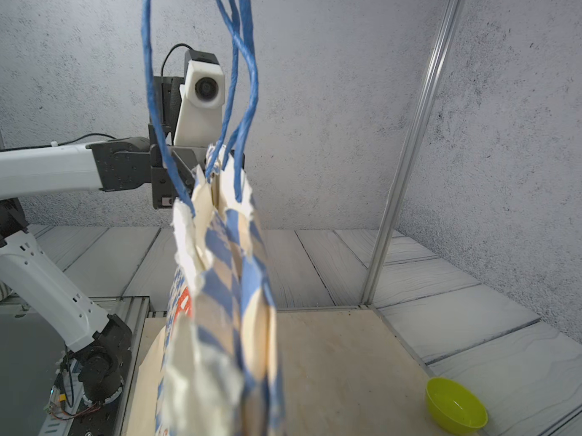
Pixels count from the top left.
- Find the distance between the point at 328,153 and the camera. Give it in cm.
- 77 centimeters
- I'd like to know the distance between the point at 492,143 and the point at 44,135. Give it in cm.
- 94 centimeters
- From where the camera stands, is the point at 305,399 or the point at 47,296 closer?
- the point at 47,296
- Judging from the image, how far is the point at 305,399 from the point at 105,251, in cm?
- 58 centimeters
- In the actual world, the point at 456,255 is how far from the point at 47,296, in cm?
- 84 centimeters
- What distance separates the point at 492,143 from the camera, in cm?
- 66 centimeters
